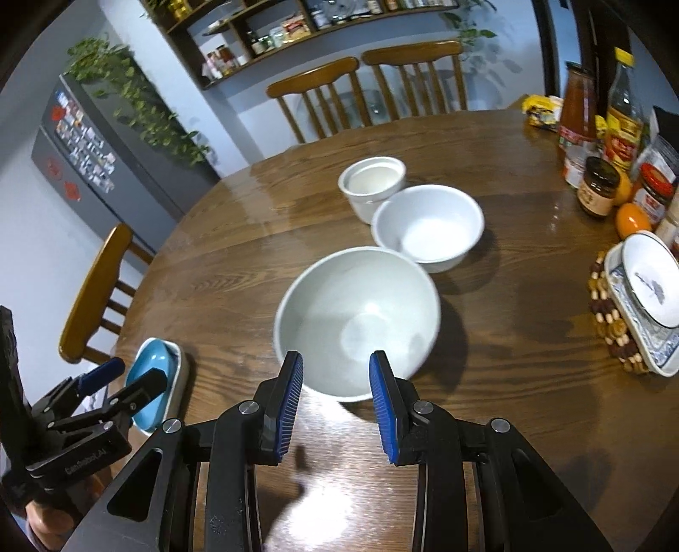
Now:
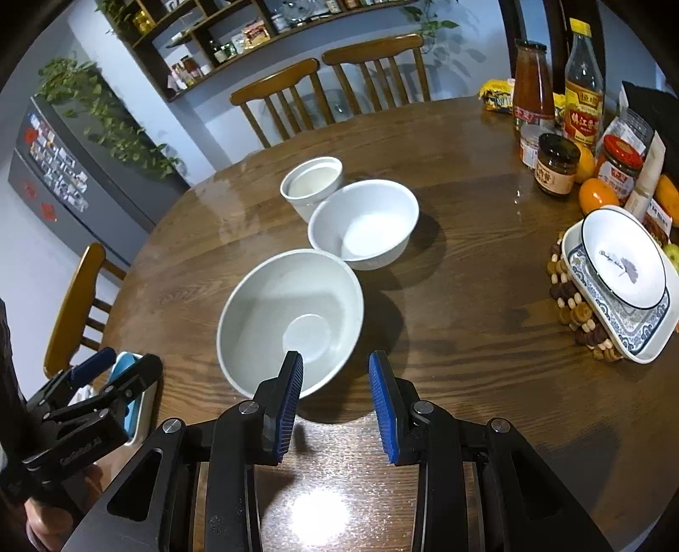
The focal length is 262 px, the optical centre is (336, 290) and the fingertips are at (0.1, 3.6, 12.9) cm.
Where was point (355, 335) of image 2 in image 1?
[428, 336]
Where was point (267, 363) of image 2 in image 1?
[324, 359]
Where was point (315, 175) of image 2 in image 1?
[374, 173]
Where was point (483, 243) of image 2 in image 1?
[534, 256]
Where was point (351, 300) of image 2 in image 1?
[421, 301]
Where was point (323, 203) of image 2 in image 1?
[385, 202]
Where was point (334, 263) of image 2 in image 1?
[404, 263]
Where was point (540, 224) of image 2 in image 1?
[582, 242]
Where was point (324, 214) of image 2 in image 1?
[386, 214]
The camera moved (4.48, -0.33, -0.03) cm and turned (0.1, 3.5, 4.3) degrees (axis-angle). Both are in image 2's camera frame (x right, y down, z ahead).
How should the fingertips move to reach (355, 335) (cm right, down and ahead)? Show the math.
Same point in image 1: (428, 336)
Lens distortion: too large to triangulate
Depth by eye ≈ 17.7 cm
Right of the camera = (x − centre x) × depth ÷ focal length = (355 − 336) × 17.7 ÷ 262 = 1.3 cm
Down from the camera = (y − centre y) × depth ÷ focal length = (335 − 290) × 17.7 ÷ 262 = 3.0 cm
Offset = (right, down, depth) − fingertips = (1.3, 3.0, 17.7) − (0.1, 3.6, 12.9) = (1.2, -0.6, 4.8) cm
Is that point where the fingertips would close? no
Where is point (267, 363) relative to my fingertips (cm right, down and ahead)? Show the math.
Same point in image 1: (324, 359)
Lens distortion: too large to triangulate
Depth by eye ≈ 23.9 cm
Right of the camera ≈ -6.7 cm
Down from the camera ≈ 6.9 cm
Offset = (right, down, depth) − fingertips = (-6.7, 6.9, 23.9) − (0.1, 3.6, 12.9) = (-6.8, 3.3, 11.0) cm
Is that point where the fingertips would close? no
